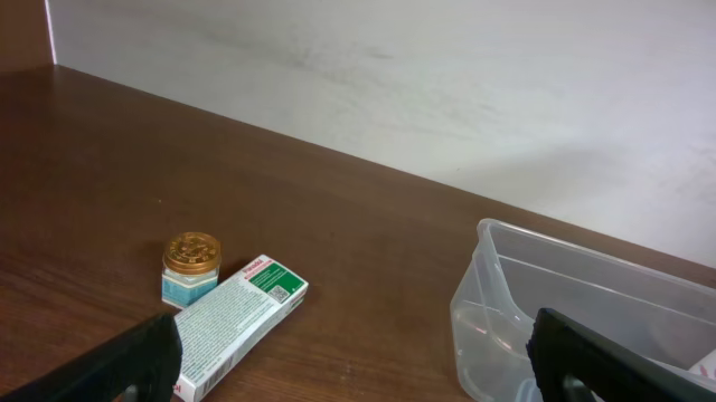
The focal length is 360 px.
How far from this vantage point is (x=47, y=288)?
0.26 meters

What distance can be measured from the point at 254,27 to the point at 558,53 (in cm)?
46.2

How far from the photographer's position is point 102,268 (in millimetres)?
293

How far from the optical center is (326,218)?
44.7 cm

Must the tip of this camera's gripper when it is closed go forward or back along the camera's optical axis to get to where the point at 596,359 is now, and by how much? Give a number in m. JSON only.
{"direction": "back", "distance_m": 0.025}

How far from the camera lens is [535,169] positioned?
618mm

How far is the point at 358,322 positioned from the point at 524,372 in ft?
0.45

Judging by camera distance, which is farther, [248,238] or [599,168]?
[599,168]

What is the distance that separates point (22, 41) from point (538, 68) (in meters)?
0.80

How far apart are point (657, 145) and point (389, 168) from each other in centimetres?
43.1

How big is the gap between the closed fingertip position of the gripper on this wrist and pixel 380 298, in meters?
0.27

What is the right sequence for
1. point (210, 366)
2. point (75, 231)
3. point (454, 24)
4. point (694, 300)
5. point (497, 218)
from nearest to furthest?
1. point (210, 366)
2. point (75, 231)
3. point (694, 300)
4. point (454, 24)
5. point (497, 218)

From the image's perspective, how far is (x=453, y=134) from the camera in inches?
23.85

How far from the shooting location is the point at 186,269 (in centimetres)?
25.6

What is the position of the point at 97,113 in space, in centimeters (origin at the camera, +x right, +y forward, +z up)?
(-37.3, 51.2, 12.7)

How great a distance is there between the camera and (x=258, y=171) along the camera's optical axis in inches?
19.59

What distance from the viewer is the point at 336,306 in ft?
1.08

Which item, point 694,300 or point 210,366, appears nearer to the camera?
point 210,366

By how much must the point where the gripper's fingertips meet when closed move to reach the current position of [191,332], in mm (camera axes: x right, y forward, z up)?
(-108, 139, -51)

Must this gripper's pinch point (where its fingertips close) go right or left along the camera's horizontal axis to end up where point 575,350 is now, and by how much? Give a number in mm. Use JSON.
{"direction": "right", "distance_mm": 47}

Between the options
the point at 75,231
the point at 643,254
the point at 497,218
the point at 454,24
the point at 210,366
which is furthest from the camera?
the point at 643,254

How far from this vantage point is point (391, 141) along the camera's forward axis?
624 mm

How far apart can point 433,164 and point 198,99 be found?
42.2 centimetres

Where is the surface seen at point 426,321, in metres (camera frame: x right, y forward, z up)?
(0.064, 0.346, -0.114)

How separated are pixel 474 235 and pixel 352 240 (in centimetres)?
19.7

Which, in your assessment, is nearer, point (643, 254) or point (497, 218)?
point (497, 218)

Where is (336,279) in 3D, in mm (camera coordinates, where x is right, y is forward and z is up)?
(-23, 360, -77)
